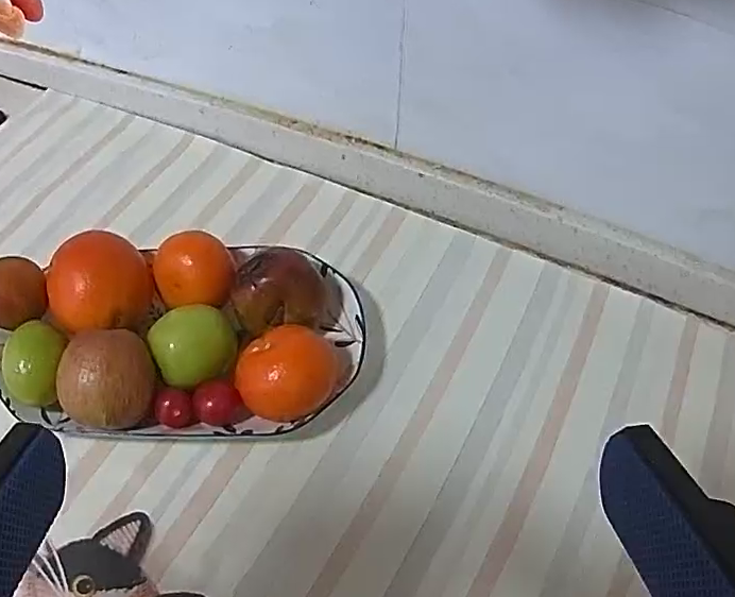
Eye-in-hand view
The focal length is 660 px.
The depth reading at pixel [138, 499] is 15.6 inches.
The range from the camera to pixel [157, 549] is 14.8 inches.
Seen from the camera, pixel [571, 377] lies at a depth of 18.2 inches.
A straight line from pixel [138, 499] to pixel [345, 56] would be 14.1 inches long.
